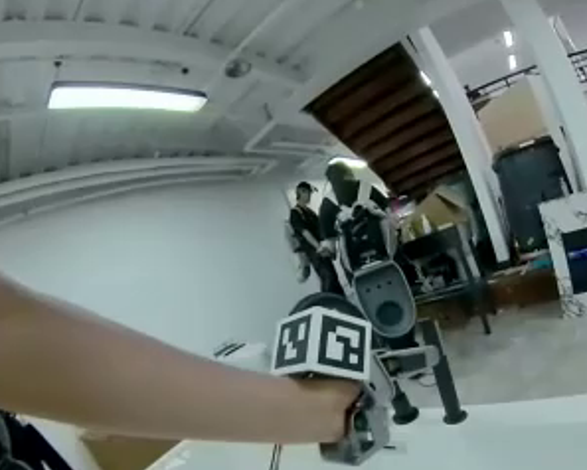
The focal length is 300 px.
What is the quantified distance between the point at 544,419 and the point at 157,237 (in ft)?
11.486

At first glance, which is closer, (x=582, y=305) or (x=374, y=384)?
(x=374, y=384)

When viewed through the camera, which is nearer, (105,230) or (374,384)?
(374,384)

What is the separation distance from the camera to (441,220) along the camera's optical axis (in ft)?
7.712

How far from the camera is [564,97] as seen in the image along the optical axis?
1.638 m

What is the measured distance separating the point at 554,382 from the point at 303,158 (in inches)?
180.48

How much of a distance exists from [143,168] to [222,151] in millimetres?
1161

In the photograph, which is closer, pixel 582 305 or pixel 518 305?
pixel 582 305

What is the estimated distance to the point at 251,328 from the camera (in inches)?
139.16

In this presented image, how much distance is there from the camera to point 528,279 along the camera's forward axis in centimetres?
190.9

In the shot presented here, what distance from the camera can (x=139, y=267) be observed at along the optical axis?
9.855 feet

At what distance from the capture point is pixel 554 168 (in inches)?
76.48

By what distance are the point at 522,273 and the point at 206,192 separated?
357.9 centimetres

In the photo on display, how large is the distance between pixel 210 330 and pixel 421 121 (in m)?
3.497

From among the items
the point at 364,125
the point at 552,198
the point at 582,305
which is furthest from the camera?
the point at 364,125

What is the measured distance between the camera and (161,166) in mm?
3121

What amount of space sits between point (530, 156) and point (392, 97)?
1744 millimetres

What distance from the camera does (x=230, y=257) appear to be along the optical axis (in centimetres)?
376.8

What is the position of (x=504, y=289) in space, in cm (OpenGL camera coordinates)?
(173.0, -35.5, -204.9)

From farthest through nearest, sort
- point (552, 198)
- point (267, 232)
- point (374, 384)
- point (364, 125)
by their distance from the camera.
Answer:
point (267, 232)
point (364, 125)
point (552, 198)
point (374, 384)

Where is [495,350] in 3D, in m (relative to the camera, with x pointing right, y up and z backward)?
(1.288, -0.682, -1.518)

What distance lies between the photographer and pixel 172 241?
335.8 centimetres

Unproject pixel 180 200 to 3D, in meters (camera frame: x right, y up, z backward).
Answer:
(-1.306, 0.433, -3.632)
